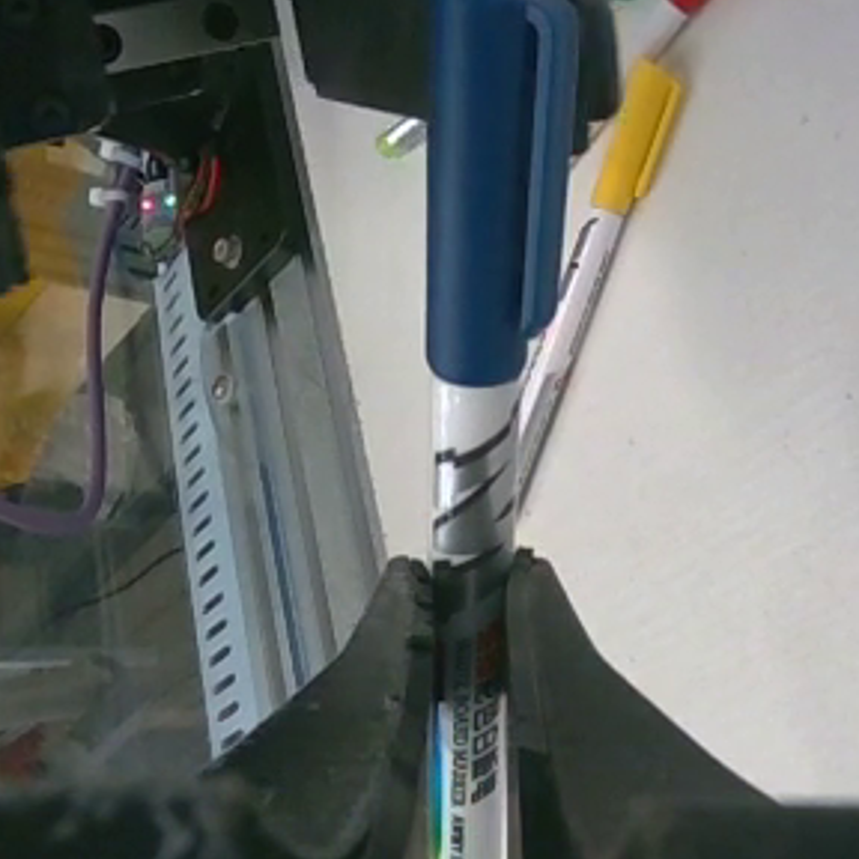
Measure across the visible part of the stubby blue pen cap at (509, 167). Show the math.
Physical span ≈ 1.3 cm
Edges: (431, 166), (568, 168)
Span in pixels = √((568 − 431)² + (168 − 166)²) = 137 px
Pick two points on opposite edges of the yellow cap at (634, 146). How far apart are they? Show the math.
Physical span ≈ 4.1 cm
Edges: (612, 213), (661, 66)
Span in pixels = √((661 − 612)² + (213 − 66)²) = 155 px
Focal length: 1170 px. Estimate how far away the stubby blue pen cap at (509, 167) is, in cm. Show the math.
Depth = focal length × physical span / span in pixels = 1170 × 1.3 / 137 = 11.1 cm
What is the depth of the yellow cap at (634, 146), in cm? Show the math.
Depth = focal length × physical span / span in pixels = 1170 × 4.1 / 155 = 30.9 cm
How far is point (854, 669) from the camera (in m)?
0.256
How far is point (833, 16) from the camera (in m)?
0.283
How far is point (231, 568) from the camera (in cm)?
45.3
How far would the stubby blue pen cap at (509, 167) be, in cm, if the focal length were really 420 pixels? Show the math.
Depth = focal length × physical span / span in pixels = 420 × 1.3 / 137 = 4.0 cm
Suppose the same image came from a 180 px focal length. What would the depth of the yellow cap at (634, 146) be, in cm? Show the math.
Depth = focal length × physical span / span in pixels = 180 × 4.1 / 155 = 4.8 cm
